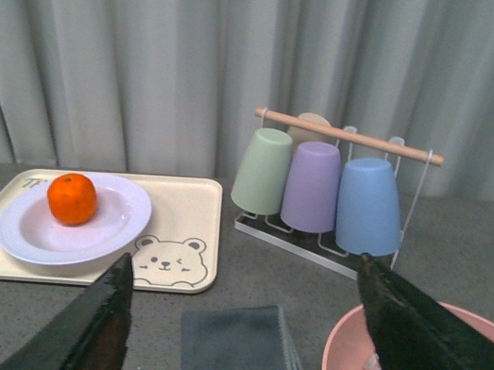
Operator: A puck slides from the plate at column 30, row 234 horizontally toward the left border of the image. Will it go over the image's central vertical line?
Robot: No
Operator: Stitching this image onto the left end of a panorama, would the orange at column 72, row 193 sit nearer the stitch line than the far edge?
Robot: No
